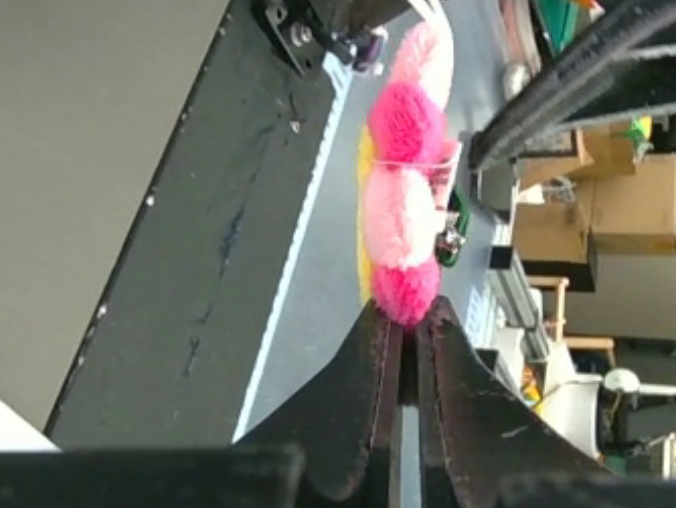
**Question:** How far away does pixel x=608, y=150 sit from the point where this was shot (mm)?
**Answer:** It's roughly 3957 mm from the lens.

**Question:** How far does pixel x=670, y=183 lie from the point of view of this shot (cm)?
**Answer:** Maybe 392.3 cm.

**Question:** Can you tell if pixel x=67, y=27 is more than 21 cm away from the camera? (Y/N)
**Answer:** Y.

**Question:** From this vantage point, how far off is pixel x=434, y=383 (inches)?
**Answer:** 3.9 in.

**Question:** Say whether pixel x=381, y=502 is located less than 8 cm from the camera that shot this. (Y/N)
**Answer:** Y.

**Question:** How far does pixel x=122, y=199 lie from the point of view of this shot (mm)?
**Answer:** About 341 mm.

